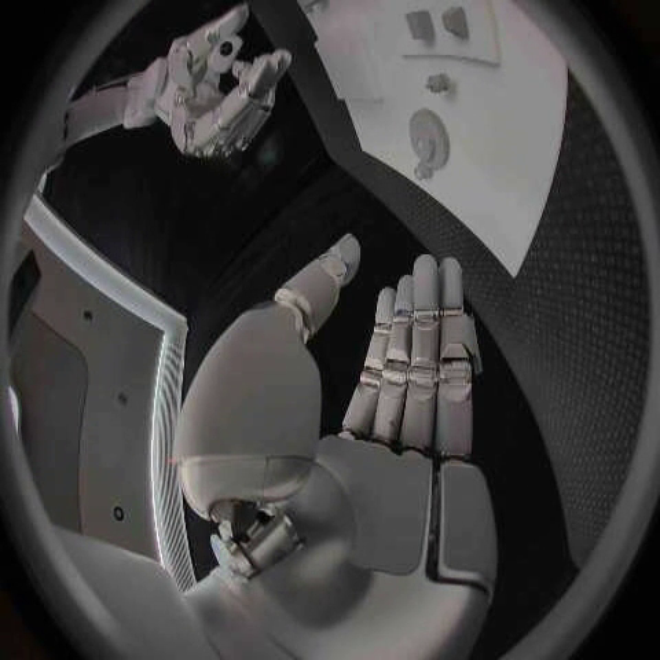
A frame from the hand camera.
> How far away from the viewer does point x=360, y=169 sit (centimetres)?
Roughly 47.2 cm
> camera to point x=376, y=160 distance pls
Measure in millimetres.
Roughly 343 mm
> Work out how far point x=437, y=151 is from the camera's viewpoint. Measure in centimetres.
Roughly 15.1 cm
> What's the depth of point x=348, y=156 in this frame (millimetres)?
Roughly 494 mm
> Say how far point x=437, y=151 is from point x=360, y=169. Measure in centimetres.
Roughly 39.1 cm
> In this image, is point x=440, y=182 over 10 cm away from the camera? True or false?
True
